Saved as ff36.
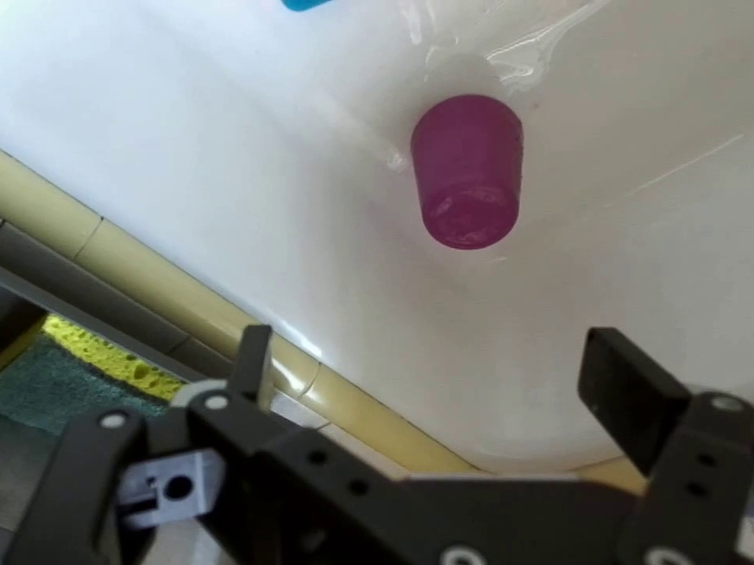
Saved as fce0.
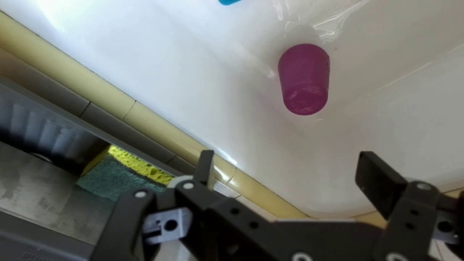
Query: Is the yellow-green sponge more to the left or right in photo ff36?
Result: left
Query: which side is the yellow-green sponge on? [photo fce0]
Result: left
